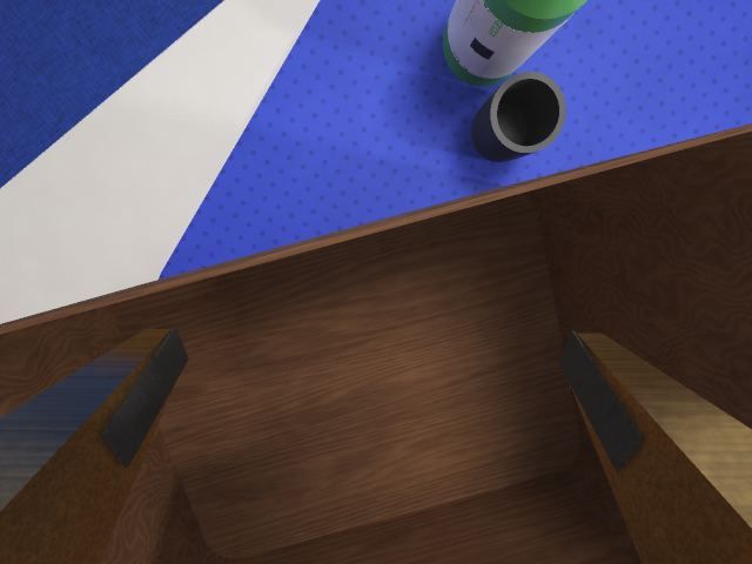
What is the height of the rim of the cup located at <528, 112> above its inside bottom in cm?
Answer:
4
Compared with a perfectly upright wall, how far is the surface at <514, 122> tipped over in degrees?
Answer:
90
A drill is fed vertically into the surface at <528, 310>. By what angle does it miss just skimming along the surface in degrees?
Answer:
90
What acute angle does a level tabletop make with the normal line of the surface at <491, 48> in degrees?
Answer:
0
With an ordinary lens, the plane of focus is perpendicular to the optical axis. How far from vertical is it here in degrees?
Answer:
81
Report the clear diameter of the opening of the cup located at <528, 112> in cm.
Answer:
4
